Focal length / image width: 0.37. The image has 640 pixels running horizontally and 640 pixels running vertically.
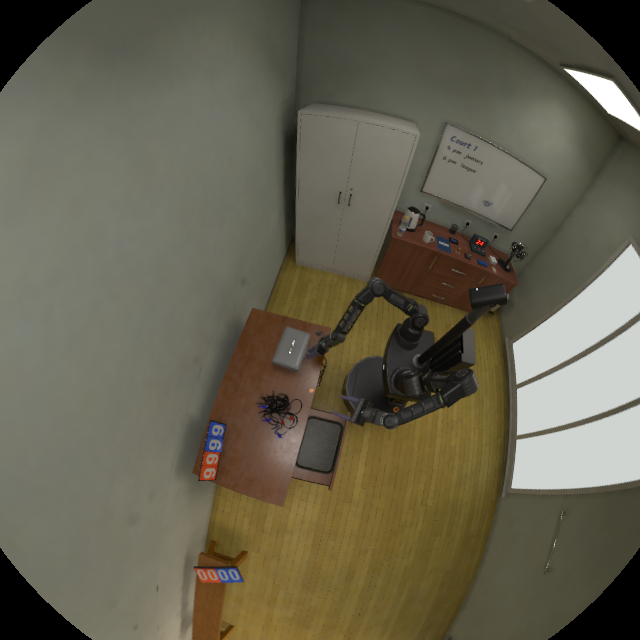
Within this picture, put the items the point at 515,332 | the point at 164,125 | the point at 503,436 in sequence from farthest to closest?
the point at 515,332 → the point at 503,436 → the point at 164,125

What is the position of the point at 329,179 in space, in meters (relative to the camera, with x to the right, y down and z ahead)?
(0.080, -1.182, 1.750)

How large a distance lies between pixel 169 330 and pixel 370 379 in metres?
1.595

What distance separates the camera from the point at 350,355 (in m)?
2.317

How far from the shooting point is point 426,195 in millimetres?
2024

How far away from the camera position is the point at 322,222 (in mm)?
2180

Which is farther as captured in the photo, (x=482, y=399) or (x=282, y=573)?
(x=482, y=399)

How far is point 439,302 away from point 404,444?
1.752 meters

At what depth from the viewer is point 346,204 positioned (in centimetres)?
193.5

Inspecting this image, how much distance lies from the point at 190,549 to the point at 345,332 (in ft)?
6.756

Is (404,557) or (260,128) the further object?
(404,557)

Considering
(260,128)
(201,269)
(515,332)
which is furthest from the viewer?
(515,332)

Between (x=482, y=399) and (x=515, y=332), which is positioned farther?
(x=515, y=332)

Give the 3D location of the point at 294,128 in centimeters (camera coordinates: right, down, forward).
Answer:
(-24.3, -182.3, 172.9)

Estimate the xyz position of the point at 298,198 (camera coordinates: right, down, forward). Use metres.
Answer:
(-0.199, -1.127, 1.994)

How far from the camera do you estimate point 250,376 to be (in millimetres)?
1389

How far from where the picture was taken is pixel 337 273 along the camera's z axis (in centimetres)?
279.5

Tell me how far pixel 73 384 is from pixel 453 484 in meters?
2.821

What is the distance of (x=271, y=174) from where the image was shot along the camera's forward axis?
161.2cm

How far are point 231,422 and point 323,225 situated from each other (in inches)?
74.80

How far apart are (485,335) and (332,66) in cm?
337.5

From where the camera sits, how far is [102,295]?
484mm

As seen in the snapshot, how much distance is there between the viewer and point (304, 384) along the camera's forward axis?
1.395 m
